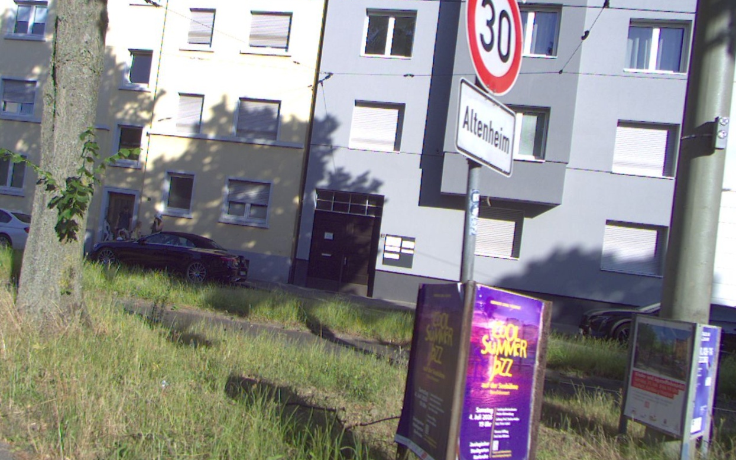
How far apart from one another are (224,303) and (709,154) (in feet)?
27.2

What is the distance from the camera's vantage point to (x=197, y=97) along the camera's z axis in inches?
847

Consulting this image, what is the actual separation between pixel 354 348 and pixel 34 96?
65.1 ft

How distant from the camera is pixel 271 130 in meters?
21.1

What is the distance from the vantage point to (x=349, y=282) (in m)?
20.5

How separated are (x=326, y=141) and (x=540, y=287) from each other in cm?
849

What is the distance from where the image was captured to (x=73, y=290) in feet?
18.3

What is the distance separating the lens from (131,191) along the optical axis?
21.6 meters

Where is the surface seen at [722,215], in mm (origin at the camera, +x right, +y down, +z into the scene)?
(2901, -113, 5146)

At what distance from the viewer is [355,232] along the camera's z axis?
20558 millimetres

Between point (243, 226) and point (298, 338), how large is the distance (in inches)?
471

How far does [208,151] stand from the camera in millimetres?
21168

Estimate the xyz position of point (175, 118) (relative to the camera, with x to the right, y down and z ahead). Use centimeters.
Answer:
(-729, -404, 2147)

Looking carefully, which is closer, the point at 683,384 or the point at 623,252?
the point at 683,384

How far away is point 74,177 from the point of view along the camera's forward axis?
557 centimetres

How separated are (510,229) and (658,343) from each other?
1489cm

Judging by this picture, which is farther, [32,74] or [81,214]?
[32,74]

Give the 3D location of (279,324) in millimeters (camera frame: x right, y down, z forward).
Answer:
(-1622, 1642, 10414)

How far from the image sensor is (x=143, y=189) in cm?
2147

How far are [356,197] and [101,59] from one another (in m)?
18.0

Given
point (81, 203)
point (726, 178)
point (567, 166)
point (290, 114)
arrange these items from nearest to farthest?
point (81, 203)
point (726, 178)
point (567, 166)
point (290, 114)

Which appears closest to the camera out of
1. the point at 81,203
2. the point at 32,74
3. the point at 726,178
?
the point at 81,203

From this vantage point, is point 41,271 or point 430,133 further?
point 430,133
